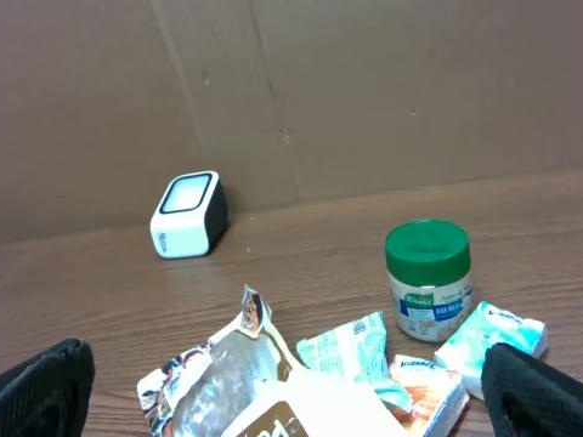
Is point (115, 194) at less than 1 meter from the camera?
Yes
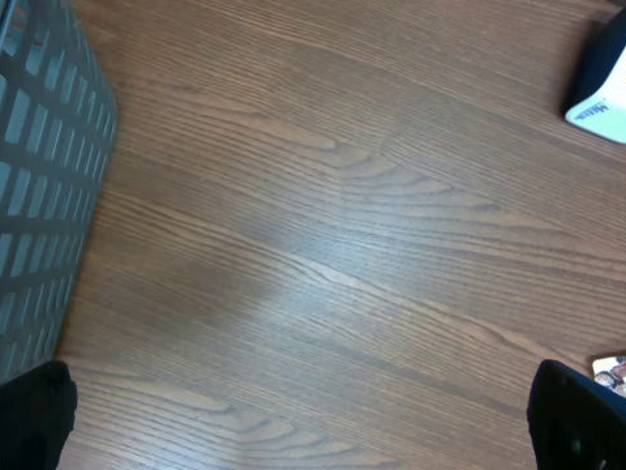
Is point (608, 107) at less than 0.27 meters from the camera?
No
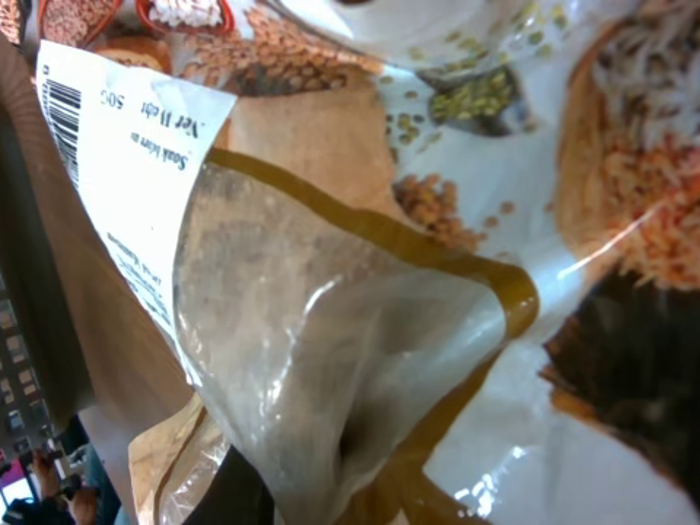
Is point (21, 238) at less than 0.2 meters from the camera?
No
